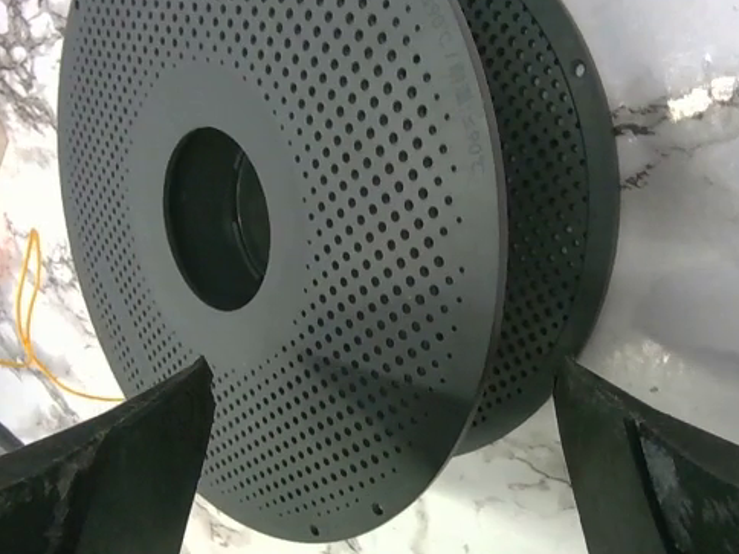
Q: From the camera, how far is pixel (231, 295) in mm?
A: 196
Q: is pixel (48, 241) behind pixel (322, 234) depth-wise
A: Yes
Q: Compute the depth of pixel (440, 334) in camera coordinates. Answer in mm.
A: 130
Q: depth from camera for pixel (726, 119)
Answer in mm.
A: 142
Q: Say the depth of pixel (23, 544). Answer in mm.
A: 77
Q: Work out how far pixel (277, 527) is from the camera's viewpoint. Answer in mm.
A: 184
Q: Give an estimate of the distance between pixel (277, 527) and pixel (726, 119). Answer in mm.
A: 169
